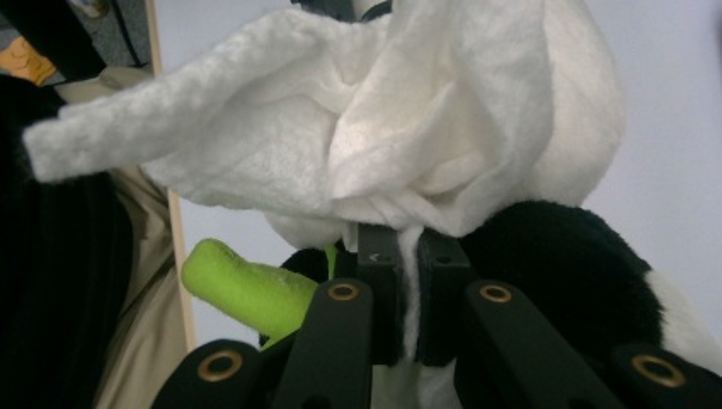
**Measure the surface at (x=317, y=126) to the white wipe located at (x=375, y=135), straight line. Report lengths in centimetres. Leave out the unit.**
1.5

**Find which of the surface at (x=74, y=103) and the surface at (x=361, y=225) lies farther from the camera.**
surface at (x=74, y=103)

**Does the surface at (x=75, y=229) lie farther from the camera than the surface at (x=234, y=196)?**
yes

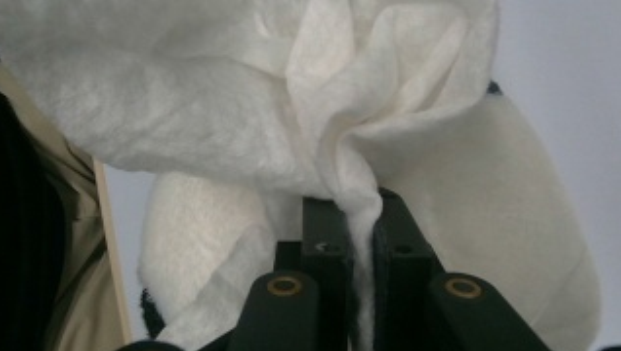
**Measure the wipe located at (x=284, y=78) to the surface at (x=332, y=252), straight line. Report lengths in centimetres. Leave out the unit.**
6.9

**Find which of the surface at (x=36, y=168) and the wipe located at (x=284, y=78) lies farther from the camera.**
surface at (x=36, y=168)

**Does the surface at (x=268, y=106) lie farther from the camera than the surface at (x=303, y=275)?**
yes

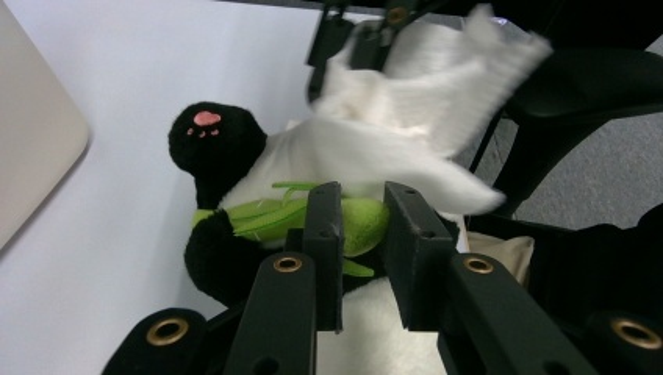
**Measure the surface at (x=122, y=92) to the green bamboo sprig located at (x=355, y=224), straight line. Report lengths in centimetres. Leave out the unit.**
30.1

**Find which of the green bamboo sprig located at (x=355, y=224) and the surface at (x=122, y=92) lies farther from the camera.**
surface at (x=122, y=92)

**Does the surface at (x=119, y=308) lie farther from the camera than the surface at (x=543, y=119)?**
no

